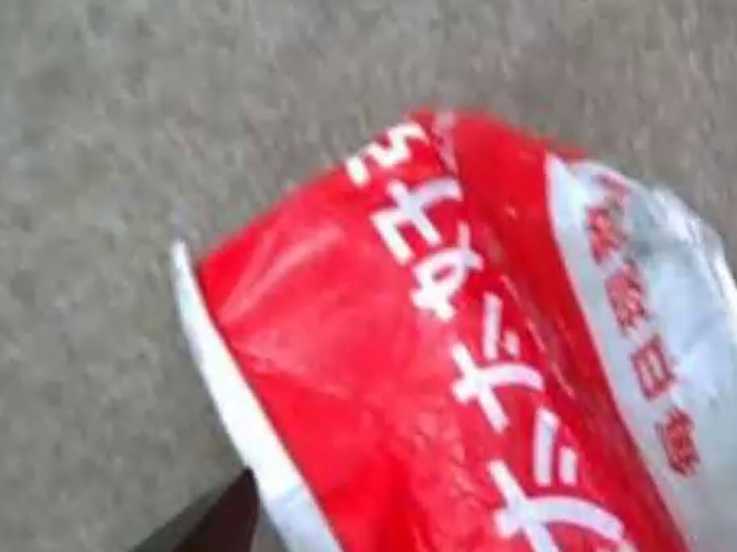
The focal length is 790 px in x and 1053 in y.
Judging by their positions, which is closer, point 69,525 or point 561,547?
point 561,547

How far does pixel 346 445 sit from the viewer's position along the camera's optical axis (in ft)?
0.436

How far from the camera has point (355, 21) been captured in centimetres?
17.2

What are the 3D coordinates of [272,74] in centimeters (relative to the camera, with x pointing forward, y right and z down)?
(17.0, -1.9, -3.1)

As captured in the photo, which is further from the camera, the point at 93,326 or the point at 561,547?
the point at 93,326

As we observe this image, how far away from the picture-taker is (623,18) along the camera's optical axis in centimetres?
16.4

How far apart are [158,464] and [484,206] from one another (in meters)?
0.068

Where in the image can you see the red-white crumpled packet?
[549, 517]

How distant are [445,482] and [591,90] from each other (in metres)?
0.073

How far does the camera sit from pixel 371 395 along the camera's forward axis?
13.4 cm

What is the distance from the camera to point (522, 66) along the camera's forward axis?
164 mm

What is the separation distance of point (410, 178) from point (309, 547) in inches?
2.01

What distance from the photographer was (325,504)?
131 millimetres

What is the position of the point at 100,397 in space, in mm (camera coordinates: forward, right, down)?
(155, -48, 17)

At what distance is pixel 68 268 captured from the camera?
6.44 inches

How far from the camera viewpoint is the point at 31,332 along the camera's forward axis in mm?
161

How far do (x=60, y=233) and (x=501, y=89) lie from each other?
3.50 inches
